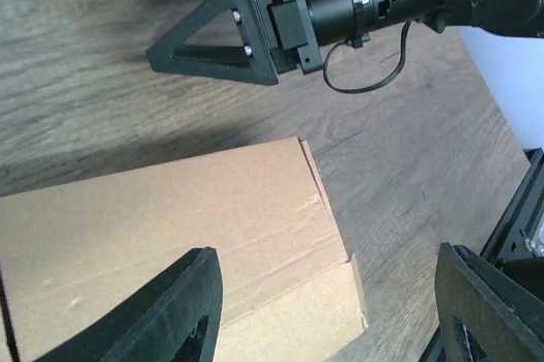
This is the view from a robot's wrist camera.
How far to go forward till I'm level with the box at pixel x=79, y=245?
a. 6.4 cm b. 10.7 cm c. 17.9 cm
a.
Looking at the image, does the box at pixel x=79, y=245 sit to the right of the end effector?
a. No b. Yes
a.
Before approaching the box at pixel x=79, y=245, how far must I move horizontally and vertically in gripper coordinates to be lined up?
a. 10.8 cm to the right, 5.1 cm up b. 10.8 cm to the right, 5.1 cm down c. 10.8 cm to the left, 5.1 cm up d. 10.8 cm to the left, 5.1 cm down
d.
